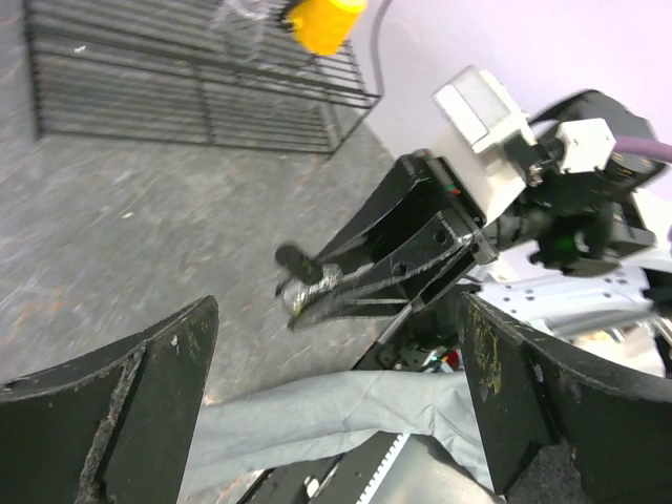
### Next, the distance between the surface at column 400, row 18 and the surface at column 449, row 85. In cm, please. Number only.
64.6

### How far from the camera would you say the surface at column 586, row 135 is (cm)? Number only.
18.2

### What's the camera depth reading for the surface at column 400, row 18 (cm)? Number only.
73.9

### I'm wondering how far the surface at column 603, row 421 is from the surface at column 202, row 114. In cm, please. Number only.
66.7

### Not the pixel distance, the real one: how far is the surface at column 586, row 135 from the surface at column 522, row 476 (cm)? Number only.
15.1

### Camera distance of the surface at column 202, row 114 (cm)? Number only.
63.3

